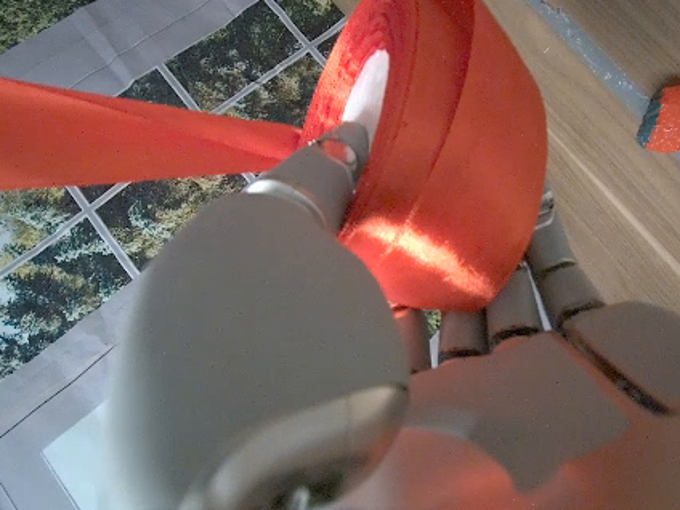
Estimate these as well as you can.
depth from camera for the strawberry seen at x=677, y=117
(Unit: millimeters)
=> roughly 217 millimeters
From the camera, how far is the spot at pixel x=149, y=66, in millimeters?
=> roughly 619 millimeters
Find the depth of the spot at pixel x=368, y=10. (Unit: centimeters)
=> roughly 13.1 centimeters
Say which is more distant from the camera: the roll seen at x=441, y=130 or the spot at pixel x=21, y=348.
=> the spot at pixel x=21, y=348
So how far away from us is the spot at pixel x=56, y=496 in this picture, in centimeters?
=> roughly 49.5 centimeters
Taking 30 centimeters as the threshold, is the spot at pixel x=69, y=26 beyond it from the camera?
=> yes
